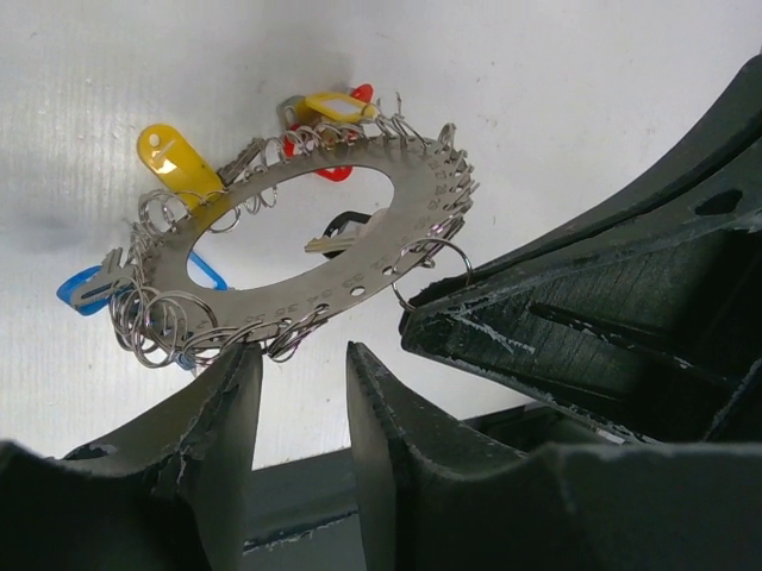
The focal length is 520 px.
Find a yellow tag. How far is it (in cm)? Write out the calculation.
Pixel: (168, 155)
Edge pixels: (145, 129), (205, 195)
Span in pixels = √((205 − 145)² + (195 − 129)²) = 89 px
Actual span ≈ 4.2 cm
Depth = focal length × actual span / span in pixels = 520 × 4.2 / 89 = 24.5 cm
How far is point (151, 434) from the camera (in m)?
0.081
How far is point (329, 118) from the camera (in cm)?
26.6
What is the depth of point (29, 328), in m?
0.241
